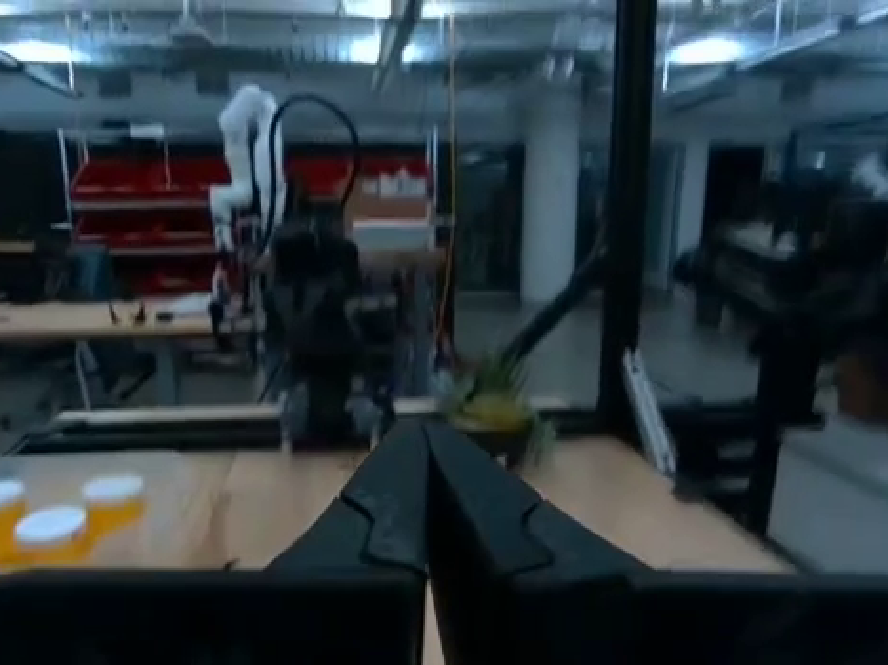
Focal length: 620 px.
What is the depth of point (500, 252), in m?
4.757
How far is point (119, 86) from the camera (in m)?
4.381
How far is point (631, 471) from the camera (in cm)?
66.8
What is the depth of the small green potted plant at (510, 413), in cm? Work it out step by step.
True size ≈ 12.2 cm
Edge pixels: (461, 374), (548, 443)
Apparent size = √((548 − 461)² + (443 − 374)²) = 111 px
Distance from the camera = focal length × true size / apparent size = 620 × 12.2 / 111 = 68.1 cm
